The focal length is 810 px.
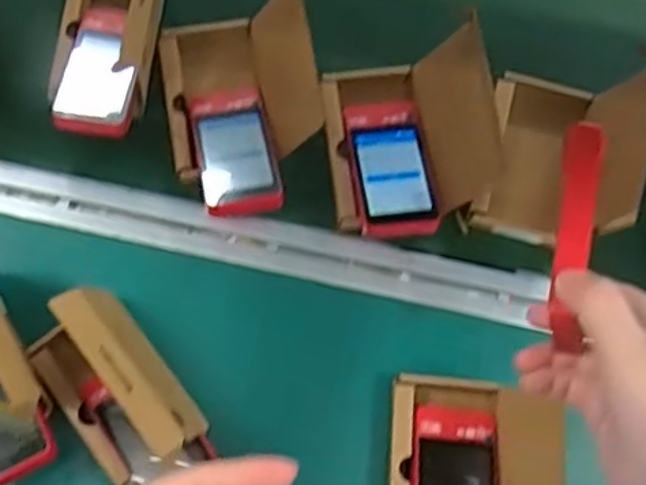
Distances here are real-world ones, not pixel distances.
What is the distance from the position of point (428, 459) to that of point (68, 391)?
360 mm

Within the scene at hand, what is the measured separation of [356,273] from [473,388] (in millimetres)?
135

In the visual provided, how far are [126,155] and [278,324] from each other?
198mm

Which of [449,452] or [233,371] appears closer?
[233,371]

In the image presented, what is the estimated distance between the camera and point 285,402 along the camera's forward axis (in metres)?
0.671

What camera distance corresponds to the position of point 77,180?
69.1 centimetres

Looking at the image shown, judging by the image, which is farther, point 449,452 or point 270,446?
point 449,452

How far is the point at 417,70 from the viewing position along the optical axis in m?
0.706

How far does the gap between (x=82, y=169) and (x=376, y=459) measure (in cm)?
34.7

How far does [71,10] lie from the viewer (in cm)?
70.4

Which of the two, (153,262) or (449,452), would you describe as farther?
(449,452)

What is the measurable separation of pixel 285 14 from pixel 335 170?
0.137 meters

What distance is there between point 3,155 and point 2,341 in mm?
222

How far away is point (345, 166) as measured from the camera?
27.02 inches

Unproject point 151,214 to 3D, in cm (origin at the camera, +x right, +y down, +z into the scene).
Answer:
(-14.9, -2.4, 69.2)

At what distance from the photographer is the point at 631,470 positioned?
0.388 meters

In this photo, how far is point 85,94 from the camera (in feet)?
2.289

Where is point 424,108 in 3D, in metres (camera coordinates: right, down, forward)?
(0.086, -0.114, 0.695)

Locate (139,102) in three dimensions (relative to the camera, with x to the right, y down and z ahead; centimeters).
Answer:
(-15.8, -12.1, 68.5)

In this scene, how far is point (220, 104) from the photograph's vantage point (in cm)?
69.7

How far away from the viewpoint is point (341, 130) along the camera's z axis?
697mm
